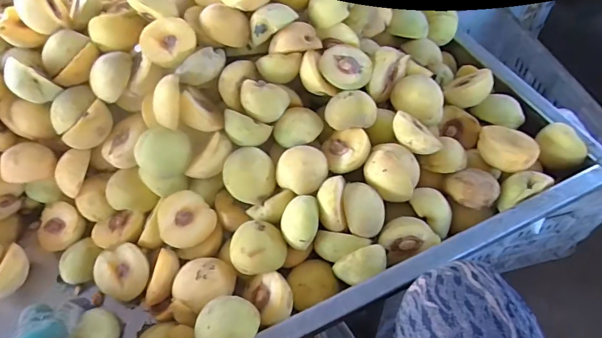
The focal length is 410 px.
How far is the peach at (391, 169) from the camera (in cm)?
45.3
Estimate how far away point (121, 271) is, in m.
0.46
